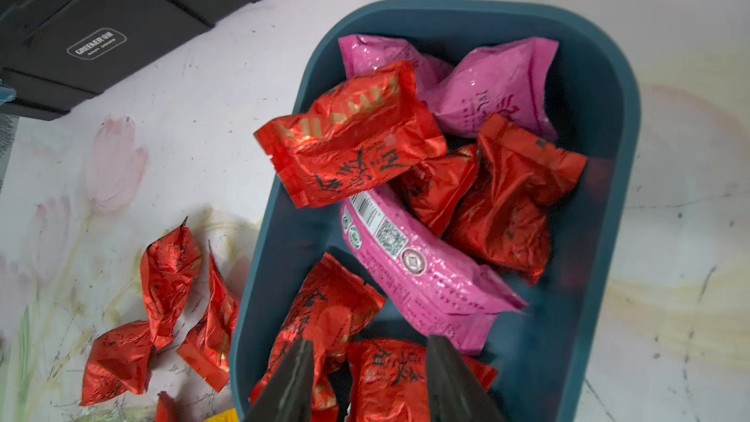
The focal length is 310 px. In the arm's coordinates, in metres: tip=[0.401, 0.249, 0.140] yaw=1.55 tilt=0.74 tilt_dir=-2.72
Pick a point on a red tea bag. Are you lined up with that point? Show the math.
Red tea bag: pixel (387, 363)
Going straight down, the gripper lands at: (421, 307)
Gap right in the picture ≈ -0.024 m
Gap up in the picture ≈ -0.034 m
Picture right, in the arm's axes = (cos(yaw), sin(yaw)) = (cos(1.55), sin(1.55)) = (0.021, 1.000)
Picture up, in the arm's axes = (-sin(yaw), cos(yaw)) = (-1.000, 0.021)
Move = gap right · picture right + gap up · picture up = -0.024 · (0.021, 1.000) + (-0.034) · (-1.000, 0.021) = (0.033, -0.025) m
Goal = tip + move = (0.401, 0.249) + (0.033, -0.025) = (0.434, 0.224) m
Length of the move = √(0.033² + (-0.025)²) = 0.041 m
Lined up (within 0.02 m)? 0.041 ≥ 0.02, so no
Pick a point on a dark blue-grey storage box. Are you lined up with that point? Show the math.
Dark blue-grey storage box: pixel (538, 345)
Going straight down, the gripper lands at: (421, 307)
Gap right in the picture ≈ 0.057 m
Gap up in the picture ≈ -0.017 m
Picture right, in the arm's axes = (cos(yaw), sin(yaw)) = (cos(1.55), sin(1.55)) = (0.021, 1.000)
Picture up, in the arm's axes = (-sin(yaw), cos(yaw)) = (-1.000, 0.021)
Move = gap right · picture right + gap up · picture up = 0.057 · (0.021, 1.000) + (-0.017) · (-1.000, 0.021) = (0.018, 0.057) m
Goal = tip + move = (0.401, 0.249) + (0.018, 0.057) = (0.419, 0.306) m
Length of the move = √(0.018² + 0.057²) = 0.060 m
Lined up (within 0.02 m)? 0.060 ≥ 0.02, so no
